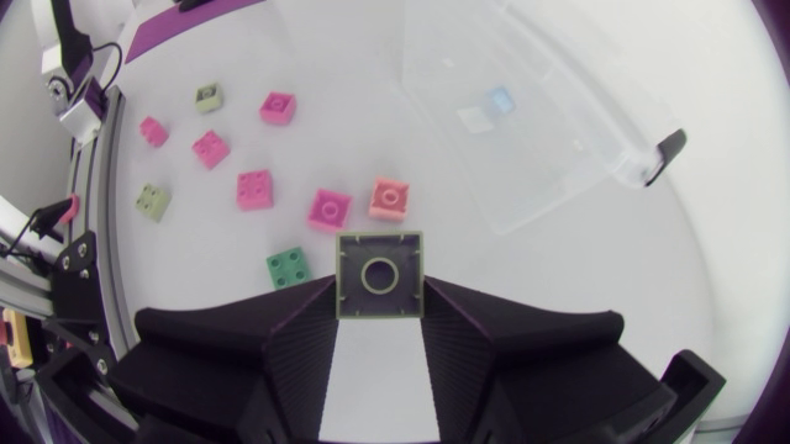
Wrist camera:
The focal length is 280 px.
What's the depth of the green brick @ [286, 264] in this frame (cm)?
21.0 cm, roughly.

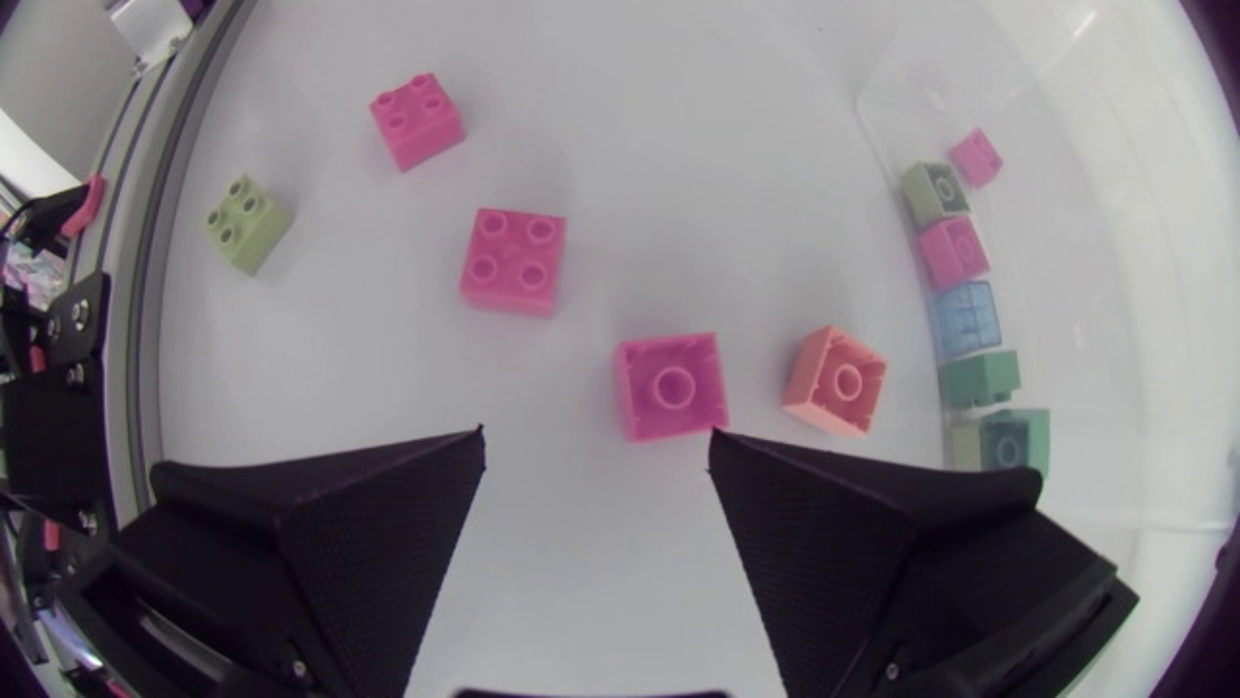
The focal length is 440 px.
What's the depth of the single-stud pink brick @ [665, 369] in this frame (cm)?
13.9 cm, roughly.

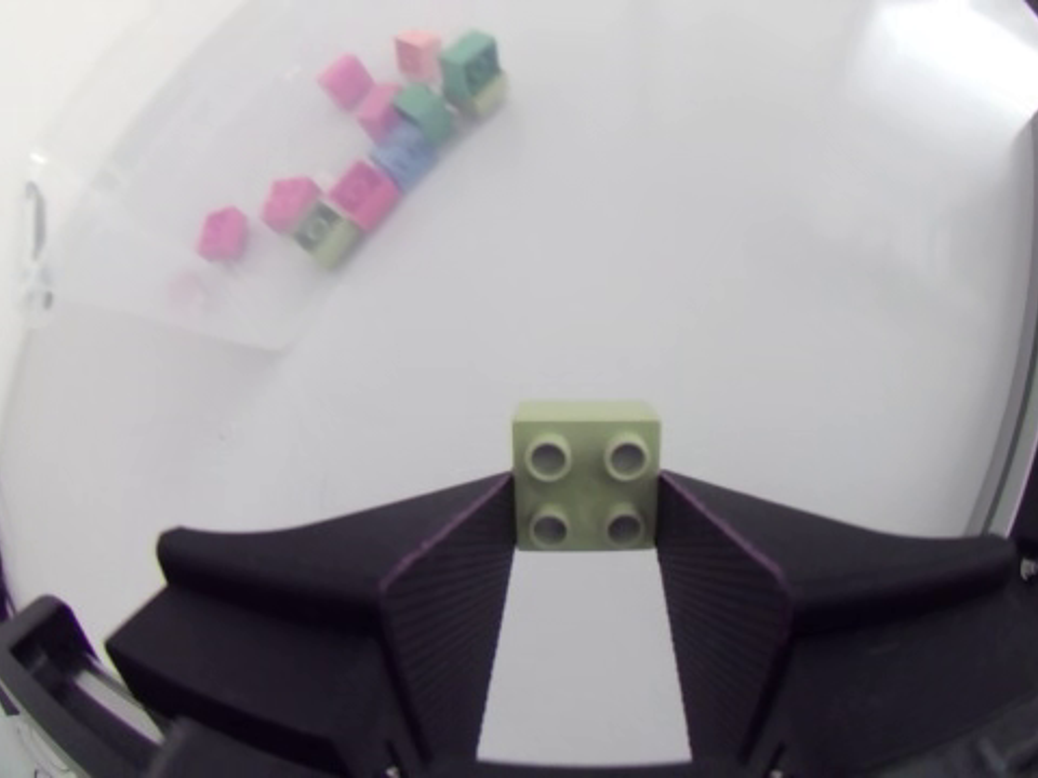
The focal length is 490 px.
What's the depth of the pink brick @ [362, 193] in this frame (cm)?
24.6 cm, roughly.

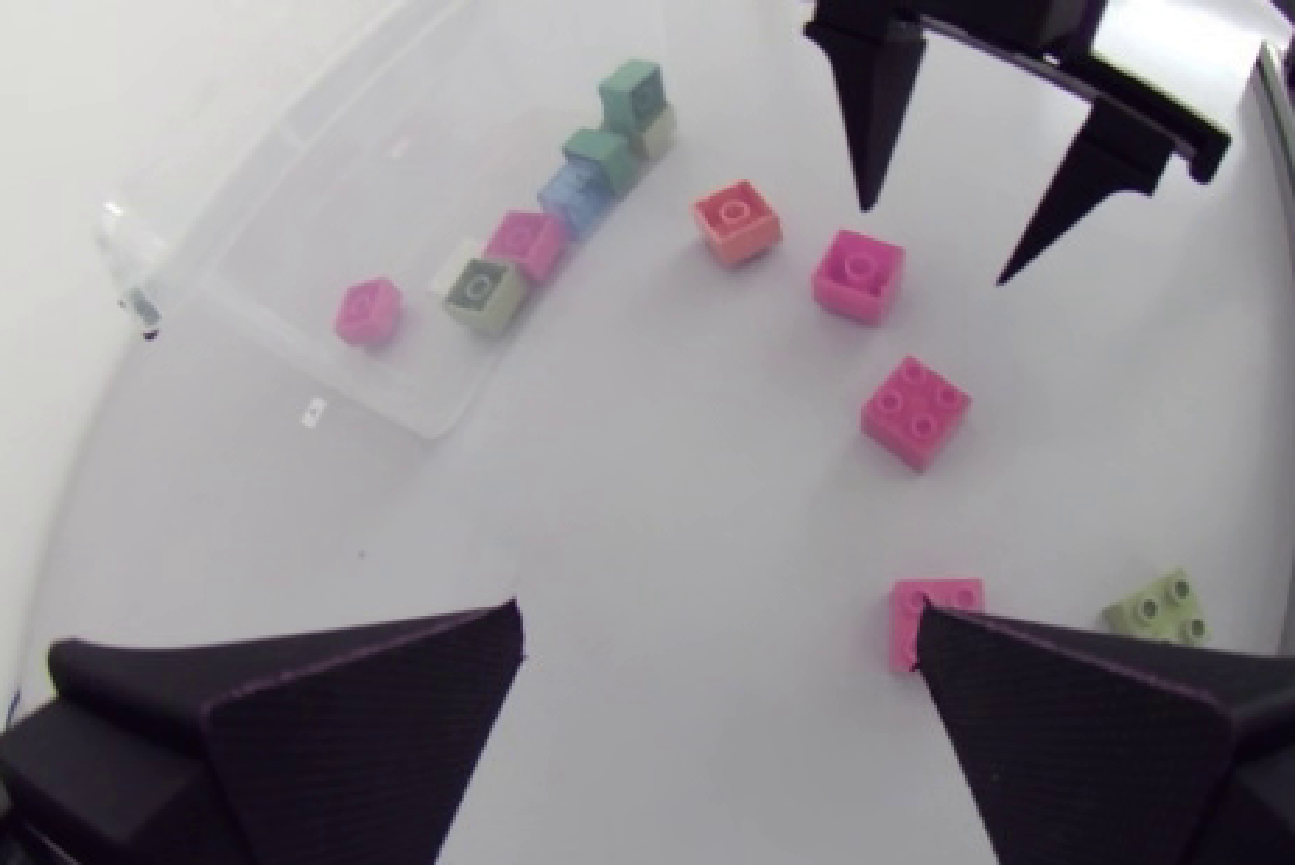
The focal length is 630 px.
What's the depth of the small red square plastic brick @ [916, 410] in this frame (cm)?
23.1 cm, roughly.

